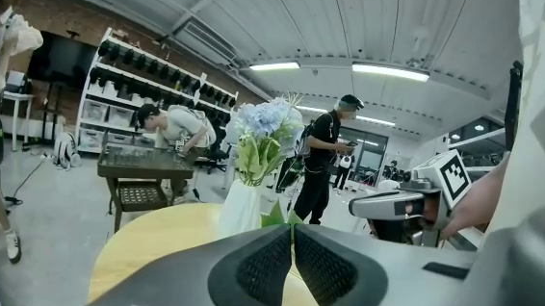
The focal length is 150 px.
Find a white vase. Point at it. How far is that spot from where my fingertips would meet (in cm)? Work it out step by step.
Where the fingertips would meet: pixel (299, 220), depth ≈ 11.0 cm
White vase: pixel (239, 205), depth ≈ 21.1 cm
Forward = object depth - fingertip depth = 21.1 - 11.0 = 10.1 cm
Right of the fingertips ≈ -8.5 cm
Down from the fingertips ≈ 2.7 cm
Straight-line distance = √(forward² + right² + down²) = √(10.1² + (-8.5)² + 2.7²) = 13.5 cm
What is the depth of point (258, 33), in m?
2.25
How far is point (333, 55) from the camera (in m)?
2.39
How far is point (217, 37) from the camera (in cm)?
226.5
